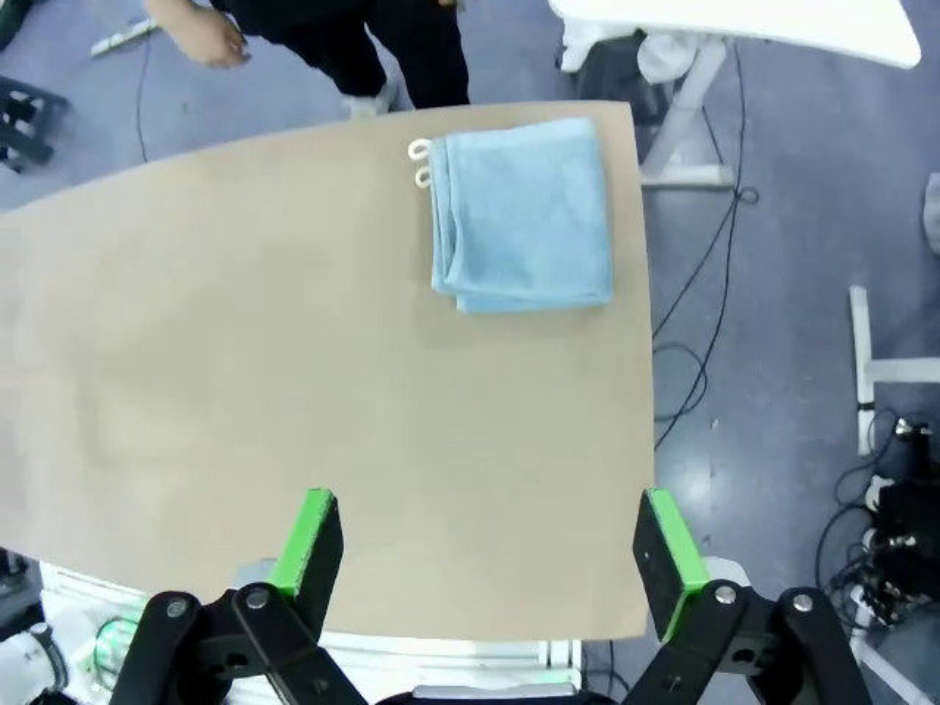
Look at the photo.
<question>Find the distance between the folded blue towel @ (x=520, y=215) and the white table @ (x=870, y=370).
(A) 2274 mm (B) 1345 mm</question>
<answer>(B) 1345 mm</answer>
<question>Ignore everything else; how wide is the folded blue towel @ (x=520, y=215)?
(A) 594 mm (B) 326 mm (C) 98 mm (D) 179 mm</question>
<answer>(D) 179 mm</answer>
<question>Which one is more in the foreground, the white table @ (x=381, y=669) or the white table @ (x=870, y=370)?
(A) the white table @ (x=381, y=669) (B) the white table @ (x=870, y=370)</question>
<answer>(A) the white table @ (x=381, y=669)</answer>
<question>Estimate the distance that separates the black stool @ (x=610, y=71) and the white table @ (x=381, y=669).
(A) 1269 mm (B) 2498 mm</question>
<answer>(A) 1269 mm</answer>
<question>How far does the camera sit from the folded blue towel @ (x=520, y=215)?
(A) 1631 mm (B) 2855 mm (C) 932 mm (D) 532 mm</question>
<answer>(D) 532 mm</answer>
